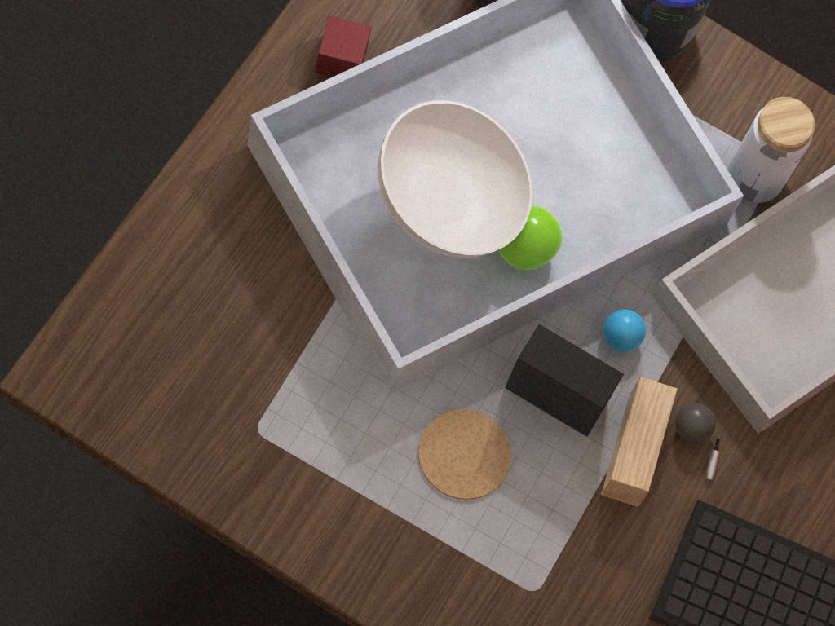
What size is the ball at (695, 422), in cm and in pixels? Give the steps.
True size ≈ 3.9 cm
Opposite edges: (695, 403), (695, 443)
Size in the image = 443 − 403 = 40 px
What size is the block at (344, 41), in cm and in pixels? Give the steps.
True size ≈ 5.6 cm
Opposite edges: (336, 74), (350, 21)
Size in the image = √((350 − 336)² + (74 − 21)²) = 55 px
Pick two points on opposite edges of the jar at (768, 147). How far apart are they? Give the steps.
True size ≈ 5.8 cm
Opposite edges: (746, 135), (796, 163)
Size in the image = √((796 − 746)² + (163 − 135)²) = 57 px
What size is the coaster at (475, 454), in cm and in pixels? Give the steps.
True size ≈ 9.1 cm
Opposite edges: (418, 454), (510, 454)
Size in the image = 510 − 418 = 92 px
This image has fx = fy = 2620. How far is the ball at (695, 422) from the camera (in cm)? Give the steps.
Depth = focal length × true size ÷ size in the image = 2620 × 3.9 ÷ 40 = 255.4 cm
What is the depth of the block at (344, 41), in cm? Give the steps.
Depth = focal length × true size ÷ size in the image = 2620 × 5.6 ÷ 55 = 266.8 cm
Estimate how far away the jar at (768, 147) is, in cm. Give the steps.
Depth = focal length × true size ÷ size in the image = 2620 × 5.8 ÷ 57 = 266.6 cm
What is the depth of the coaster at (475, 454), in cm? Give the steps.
Depth = focal length × true size ÷ size in the image = 2620 × 9.1 ÷ 92 = 259.2 cm
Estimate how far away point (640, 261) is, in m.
2.65
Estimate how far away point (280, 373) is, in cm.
258.9
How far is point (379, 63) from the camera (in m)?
2.63
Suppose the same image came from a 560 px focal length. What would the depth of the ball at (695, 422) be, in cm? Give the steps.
Depth = focal length × true size ÷ size in the image = 560 × 3.9 ÷ 40 = 54.6 cm
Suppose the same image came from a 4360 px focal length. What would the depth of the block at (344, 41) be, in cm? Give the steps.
Depth = focal length × true size ÷ size in the image = 4360 × 5.6 ÷ 55 = 443.9 cm
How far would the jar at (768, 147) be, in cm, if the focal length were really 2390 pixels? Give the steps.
Depth = focal length × true size ÷ size in the image = 2390 × 5.8 ÷ 57 = 243.2 cm
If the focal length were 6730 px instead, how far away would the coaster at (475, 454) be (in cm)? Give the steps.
Depth = focal length × true size ÷ size in the image = 6730 × 9.1 ÷ 92 = 665.7 cm
